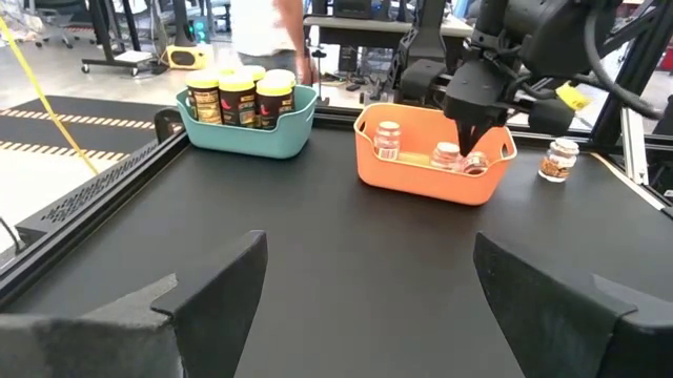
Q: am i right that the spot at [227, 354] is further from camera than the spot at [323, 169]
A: No.
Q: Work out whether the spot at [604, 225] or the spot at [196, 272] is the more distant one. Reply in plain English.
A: The spot at [604, 225] is the farther one.
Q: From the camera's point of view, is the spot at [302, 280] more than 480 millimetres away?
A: No.
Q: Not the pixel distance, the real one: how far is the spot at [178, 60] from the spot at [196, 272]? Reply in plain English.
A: Estimated: 4290 millimetres.
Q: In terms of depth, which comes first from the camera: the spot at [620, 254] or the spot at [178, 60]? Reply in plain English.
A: Closer: the spot at [620, 254]
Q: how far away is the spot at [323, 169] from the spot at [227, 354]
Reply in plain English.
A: Around 445 millimetres.
